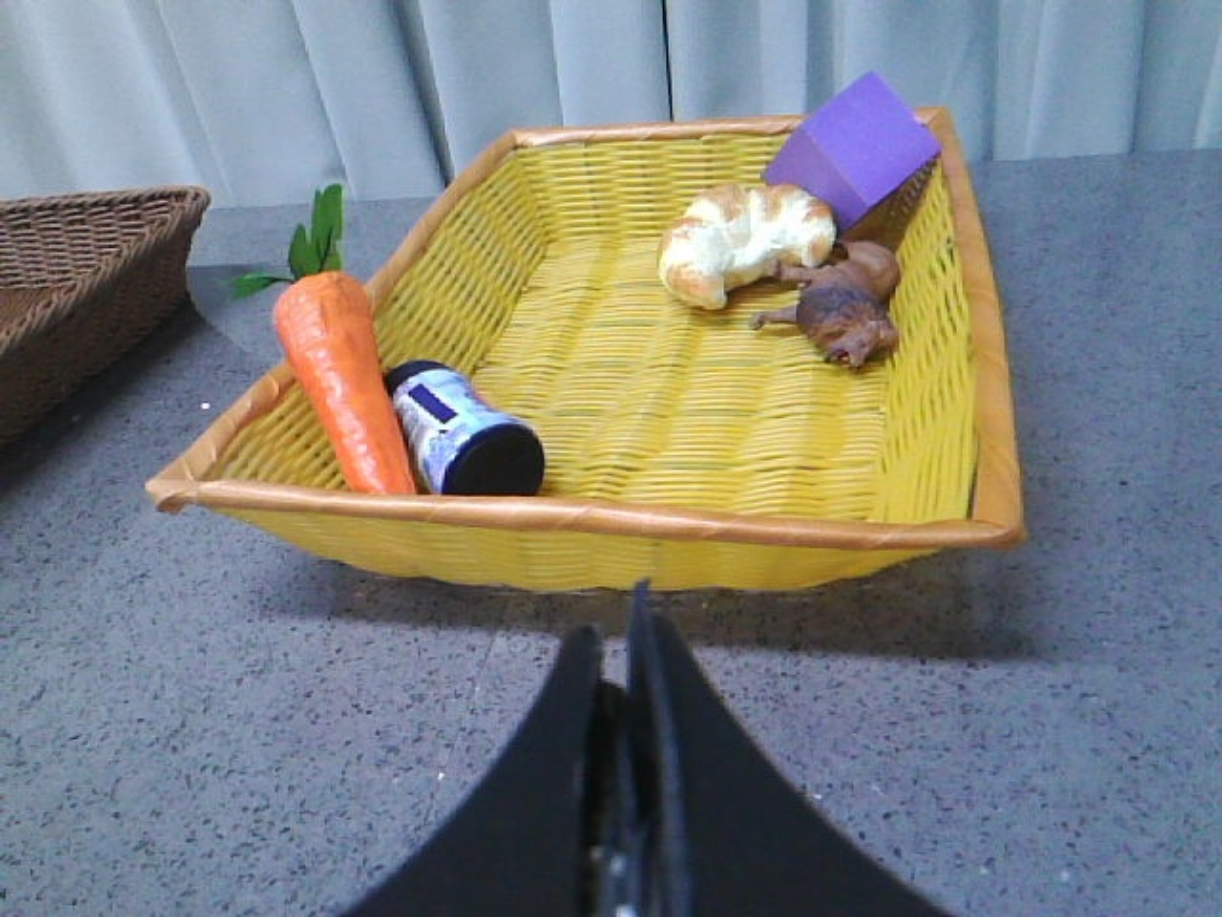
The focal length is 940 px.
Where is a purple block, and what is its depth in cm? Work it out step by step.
Pixel: (863, 144)
Endpoints: (808, 192), (905, 106)
Size in pixels = √((905 - 808)² + (192 - 106)²) = 130 px
Physical size ≈ 6.8 cm
Depth = focal length × physical size / size in pixels = 940 × 6.8 / 130 = 49.2 cm
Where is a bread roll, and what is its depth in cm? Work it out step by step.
Pixel: (739, 230)
Endpoints: (658, 274), (822, 200)
Size in pixels = √((822 - 658)² + (274 - 200)²) = 180 px
Physical size ≈ 9.6 cm
Depth = focal length × physical size / size in pixels = 940 × 9.6 / 180 = 50.1 cm
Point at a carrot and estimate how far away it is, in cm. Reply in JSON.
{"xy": [325, 310], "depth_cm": 39.1}
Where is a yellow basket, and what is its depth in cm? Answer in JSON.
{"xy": [718, 457], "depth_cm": 41.5}
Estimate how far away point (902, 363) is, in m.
0.44
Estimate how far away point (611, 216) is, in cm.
61.6
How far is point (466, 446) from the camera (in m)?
0.36
